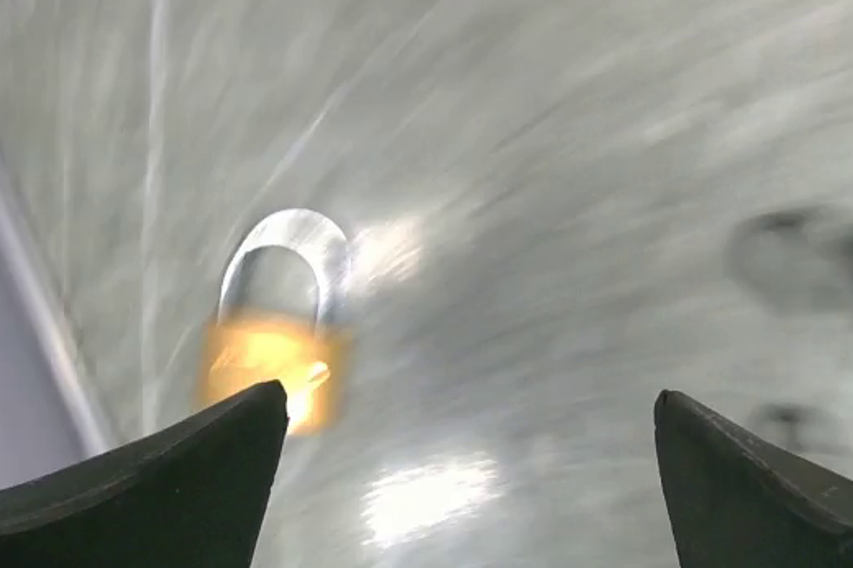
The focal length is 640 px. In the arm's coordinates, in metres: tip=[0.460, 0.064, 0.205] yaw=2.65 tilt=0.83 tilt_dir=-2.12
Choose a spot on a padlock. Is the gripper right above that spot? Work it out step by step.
Padlock: at (255, 347)
Spot straight below the gripper: (463, 340)
Error right in the image ≈ -0.102 m
Error up in the image ≈ -0.002 m
Image right, in the arm's axes = (cos(yaw), sin(yaw)) = (cos(2.65), sin(2.65)) = (-0.882, 0.472)
Image up, in the arm's axes = (-sin(yaw), cos(yaw)) = (-0.472, -0.882)
Move = error right × image right + error up × image up = -0.102 × (-0.882, 0.472) + (-0.002) × (-0.472, -0.882) = (0.091, -0.046) m
Goal = tip + move = (0.460, 0.064) + (0.091, -0.046) = (0.551, 0.018) m
Length of the move = √(0.091² + (-0.046)²) = 0.102 m
Lined up (within 0.02 m)? 0.102 ≥ 0.02, so no
